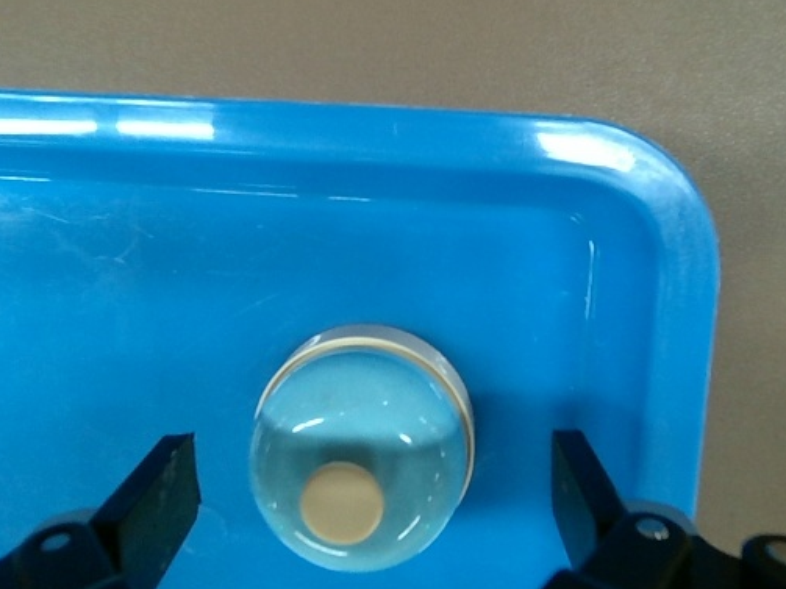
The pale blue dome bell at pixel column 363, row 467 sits 0.020 m from the gripper's fingertips.
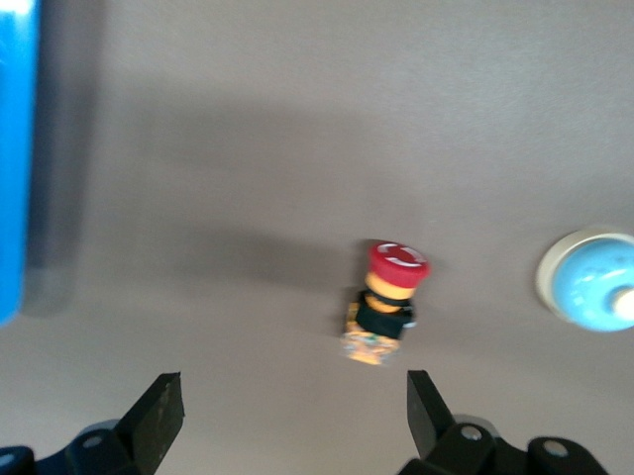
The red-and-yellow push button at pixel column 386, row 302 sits 0.093 m from the gripper's fingertips.
